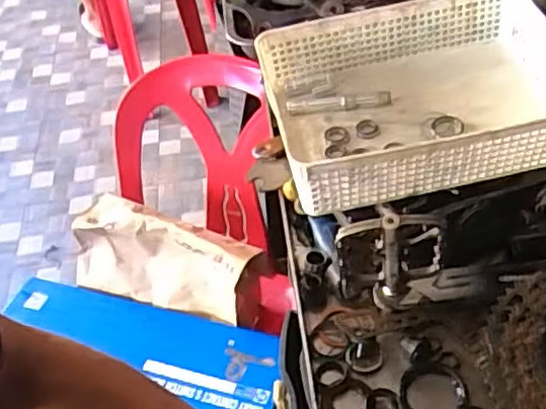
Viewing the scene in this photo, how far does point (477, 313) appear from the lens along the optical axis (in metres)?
0.616

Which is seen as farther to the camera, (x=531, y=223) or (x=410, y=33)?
(x=410, y=33)

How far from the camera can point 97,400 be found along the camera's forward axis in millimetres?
408

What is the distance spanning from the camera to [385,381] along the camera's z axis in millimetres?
606

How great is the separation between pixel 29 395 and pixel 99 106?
195.6cm

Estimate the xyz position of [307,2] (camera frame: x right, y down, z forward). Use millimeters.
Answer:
(46, -258, 851)

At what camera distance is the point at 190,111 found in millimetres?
1166

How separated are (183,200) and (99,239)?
0.876 meters

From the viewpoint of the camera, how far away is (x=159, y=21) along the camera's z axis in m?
2.533

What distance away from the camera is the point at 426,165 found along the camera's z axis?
0.658 metres

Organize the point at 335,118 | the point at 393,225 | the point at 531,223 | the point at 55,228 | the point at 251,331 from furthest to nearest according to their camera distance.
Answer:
the point at 55,228 > the point at 251,331 > the point at 335,118 > the point at 531,223 > the point at 393,225

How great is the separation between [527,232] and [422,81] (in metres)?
0.246

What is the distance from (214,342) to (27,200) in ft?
4.063

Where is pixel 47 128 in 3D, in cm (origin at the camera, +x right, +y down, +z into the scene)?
(-73.3, -24.9, 224.3)

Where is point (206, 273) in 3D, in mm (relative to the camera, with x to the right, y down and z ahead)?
(-106, 113, 1080)

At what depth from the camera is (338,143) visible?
2.482 ft

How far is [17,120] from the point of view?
2.310m

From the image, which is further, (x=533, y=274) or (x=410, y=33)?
(x=410, y=33)

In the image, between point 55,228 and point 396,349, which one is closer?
point 396,349

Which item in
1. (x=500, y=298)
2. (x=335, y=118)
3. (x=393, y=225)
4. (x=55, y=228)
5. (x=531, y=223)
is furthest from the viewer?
(x=55, y=228)

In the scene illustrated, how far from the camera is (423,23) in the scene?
80.5cm

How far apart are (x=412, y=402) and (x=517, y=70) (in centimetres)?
43.3

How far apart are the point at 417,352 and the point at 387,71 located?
382 mm
